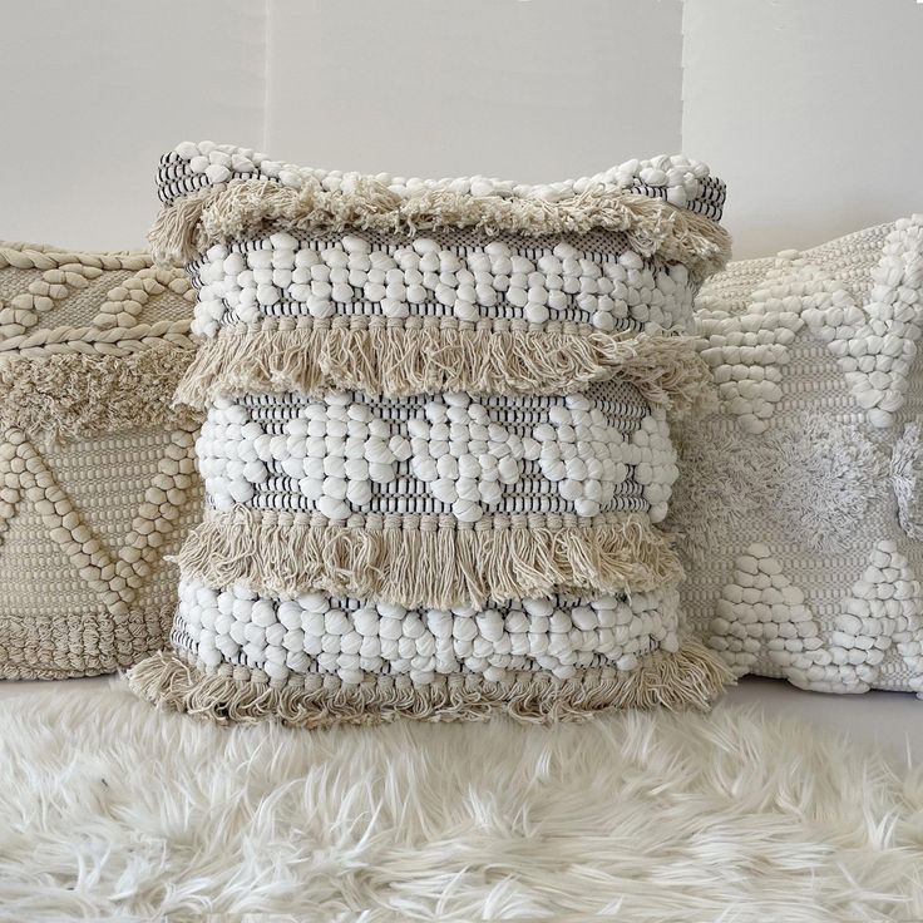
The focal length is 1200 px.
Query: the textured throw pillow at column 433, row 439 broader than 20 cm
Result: yes
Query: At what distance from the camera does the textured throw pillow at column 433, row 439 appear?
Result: I'd say 93.5 cm.
